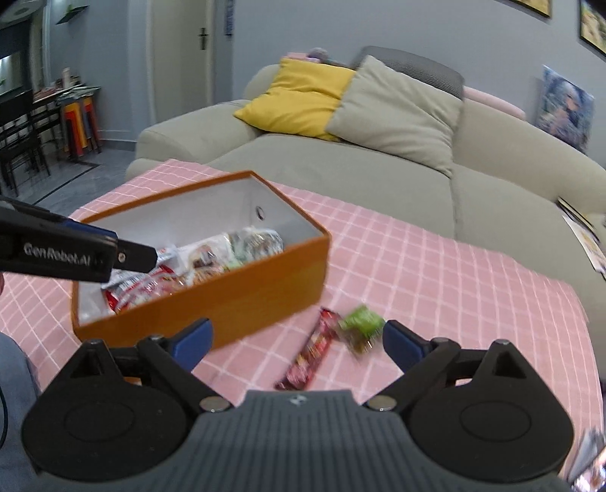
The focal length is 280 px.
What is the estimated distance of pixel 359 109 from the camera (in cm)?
84.5

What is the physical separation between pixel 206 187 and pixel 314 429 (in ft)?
1.38

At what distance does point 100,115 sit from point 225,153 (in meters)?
2.18

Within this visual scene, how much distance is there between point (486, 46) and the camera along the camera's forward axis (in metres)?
0.80

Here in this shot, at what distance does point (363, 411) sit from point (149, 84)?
8.491ft

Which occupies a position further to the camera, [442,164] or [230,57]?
[230,57]

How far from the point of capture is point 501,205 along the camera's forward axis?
27.09 inches

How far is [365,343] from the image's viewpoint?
316mm

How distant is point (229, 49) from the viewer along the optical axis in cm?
217.2

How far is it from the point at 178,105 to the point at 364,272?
2.63 meters

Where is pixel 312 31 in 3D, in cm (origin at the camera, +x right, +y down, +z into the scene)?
(6.4, -112.1, 109.5)

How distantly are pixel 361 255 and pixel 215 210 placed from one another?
25.4 centimetres

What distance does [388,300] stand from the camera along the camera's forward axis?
39.8 cm

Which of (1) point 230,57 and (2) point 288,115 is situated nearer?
(2) point 288,115

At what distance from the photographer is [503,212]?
66.0 centimetres

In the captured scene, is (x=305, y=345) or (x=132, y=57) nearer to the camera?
(x=305, y=345)

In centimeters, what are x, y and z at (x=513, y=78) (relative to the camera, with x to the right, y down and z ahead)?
(97.9, -81.3, 82.7)

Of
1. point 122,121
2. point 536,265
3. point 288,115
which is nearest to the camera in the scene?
point 536,265

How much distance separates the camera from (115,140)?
2015 mm

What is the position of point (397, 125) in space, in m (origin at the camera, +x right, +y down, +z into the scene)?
(0.321, -0.428, 0.819)

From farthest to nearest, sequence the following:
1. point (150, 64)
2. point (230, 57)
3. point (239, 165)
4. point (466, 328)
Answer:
point (230, 57), point (150, 64), point (239, 165), point (466, 328)

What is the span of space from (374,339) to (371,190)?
449mm

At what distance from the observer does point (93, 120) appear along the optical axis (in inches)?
71.34
